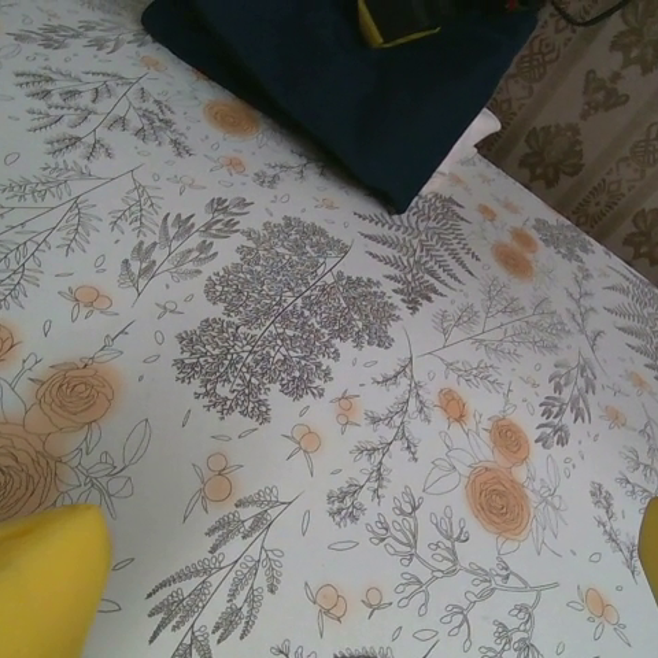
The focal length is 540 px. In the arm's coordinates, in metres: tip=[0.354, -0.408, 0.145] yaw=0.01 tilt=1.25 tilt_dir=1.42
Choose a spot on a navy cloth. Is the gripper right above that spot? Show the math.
Navy cloth: at (388, 110)
Going straight down, the gripper lands: below the picture
Offset right in the picture ~ 0.045 m
Offset up in the picture ~ 0.331 m
Picture right, in the arm's axes = (cos(yaw), sin(yaw)) = (cos(0.01), sin(0.01)) = (1.000, 0.010)
Picture up, in the arm's axes = (-sin(yaw), cos(yaw)) = (-0.010, 1.000)
Move = offset right * picture right + offset up * picture up = 0.045 * (1.000, 0.010) + 0.331 * (-0.010, 1.000) = (0.042, 0.331) m
New position = tip + move = (0.354, -0.408) + (0.042, 0.331) = (0.396, -0.077) m
Distance to move = sqrt(0.042**2 + 0.331**2) = 0.334 m
Lined up (within 0.02 m)? 0.334 >= 0.02, so no
